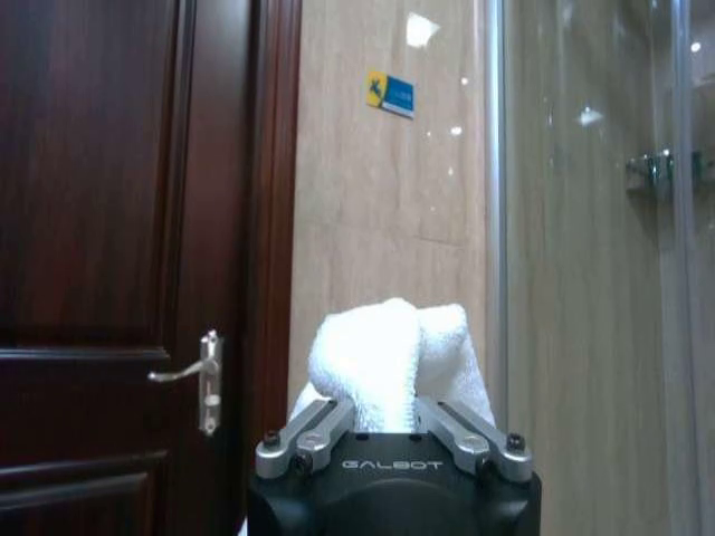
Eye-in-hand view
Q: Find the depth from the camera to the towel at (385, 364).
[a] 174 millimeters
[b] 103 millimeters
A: [a] 174 millimeters
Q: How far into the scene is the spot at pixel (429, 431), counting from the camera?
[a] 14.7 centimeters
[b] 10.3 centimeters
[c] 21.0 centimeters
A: [a] 14.7 centimeters
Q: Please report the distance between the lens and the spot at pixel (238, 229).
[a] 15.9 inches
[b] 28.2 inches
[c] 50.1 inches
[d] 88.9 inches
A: [b] 28.2 inches
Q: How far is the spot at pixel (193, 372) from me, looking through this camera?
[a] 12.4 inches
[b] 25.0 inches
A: [b] 25.0 inches
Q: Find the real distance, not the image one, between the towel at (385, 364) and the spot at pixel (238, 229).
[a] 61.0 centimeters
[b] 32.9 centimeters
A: [a] 61.0 centimeters
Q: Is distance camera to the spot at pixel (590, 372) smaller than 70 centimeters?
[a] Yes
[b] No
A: [b] No
